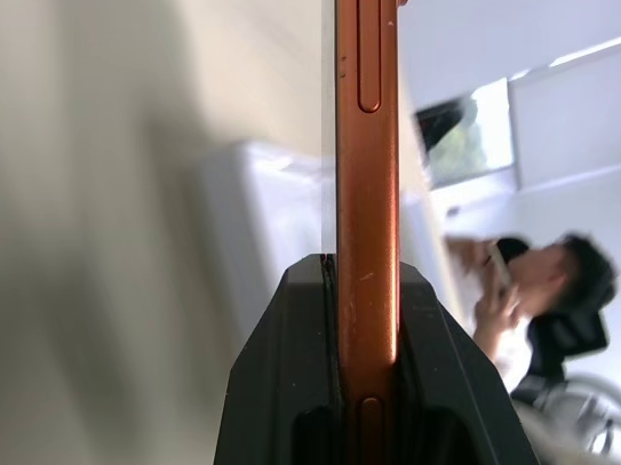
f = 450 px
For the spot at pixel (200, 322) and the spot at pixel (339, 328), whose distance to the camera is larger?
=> I think the spot at pixel (200, 322).
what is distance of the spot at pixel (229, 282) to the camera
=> 16.4 centimeters from the camera.
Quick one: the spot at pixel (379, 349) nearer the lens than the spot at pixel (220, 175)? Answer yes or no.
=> Yes
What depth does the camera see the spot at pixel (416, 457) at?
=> The depth is 5.7 centimeters.
